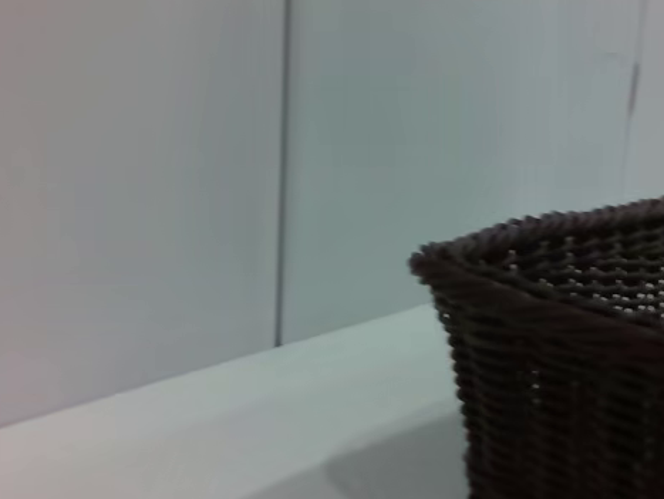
> Please report the distance between the lens and the spot at (495,43). Report lengths in millimeters. A rough figure will do.
559 millimetres.
> If I'm looking through this camera, how far away is the spot at (545,447)? Report lengths in millimeters. A rough figure will do.
320 millimetres.
> How far off is the spot at (366,245) from whoever took this picture? Report lengths in millimeters. A rough figure will do.
534 millimetres.
> Report the depth value at the spot at (279,479). Report lengths in millimeters. A rough figure will do.
380 millimetres.
> Report the depth value at the spot at (602,148). Report lengths in millimeters. A rough figure will do.
678 millimetres.
> What's the depth of the spot at (208,388) in this frame? Report lengths in millimeters. A rough figure will do.
459 millimetres.
